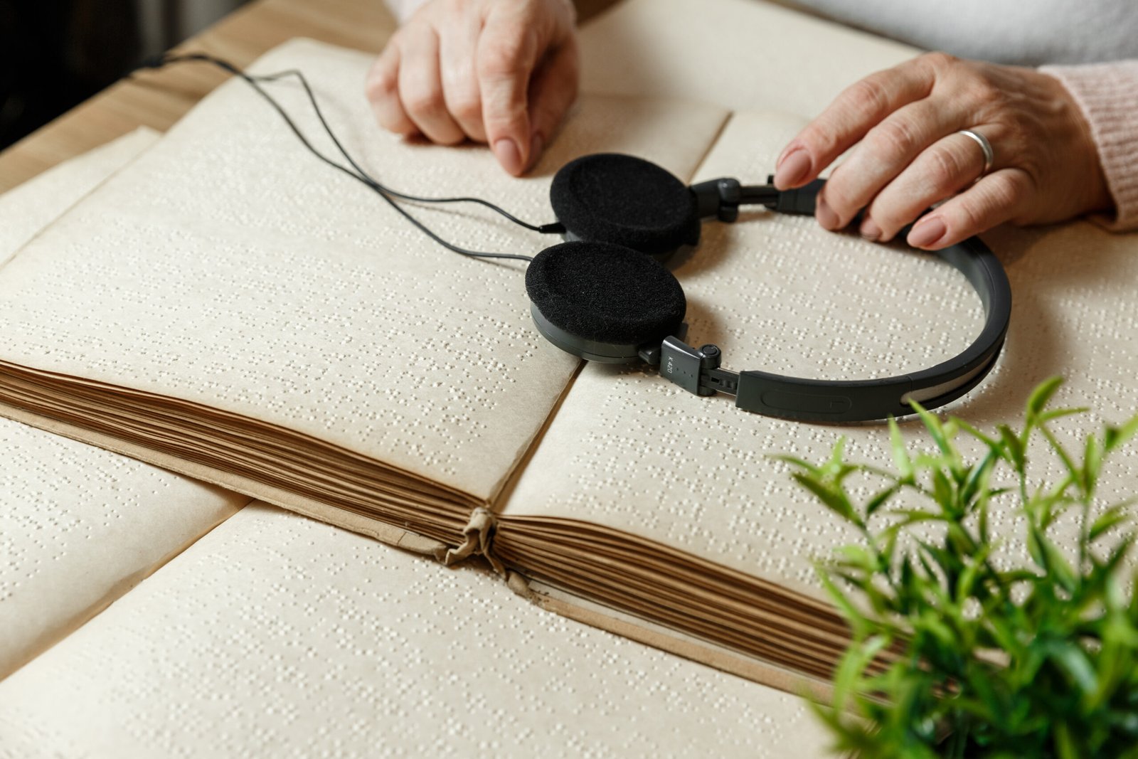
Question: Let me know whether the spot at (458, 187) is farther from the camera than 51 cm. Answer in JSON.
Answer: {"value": true}

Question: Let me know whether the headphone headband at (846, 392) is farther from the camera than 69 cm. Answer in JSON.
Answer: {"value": false}

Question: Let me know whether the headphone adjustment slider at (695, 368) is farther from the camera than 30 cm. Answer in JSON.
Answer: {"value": true}

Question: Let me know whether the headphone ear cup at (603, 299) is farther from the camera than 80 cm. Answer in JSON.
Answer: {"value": false}

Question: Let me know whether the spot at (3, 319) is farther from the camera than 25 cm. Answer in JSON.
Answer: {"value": true}

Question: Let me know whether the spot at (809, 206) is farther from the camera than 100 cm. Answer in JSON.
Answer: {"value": false}

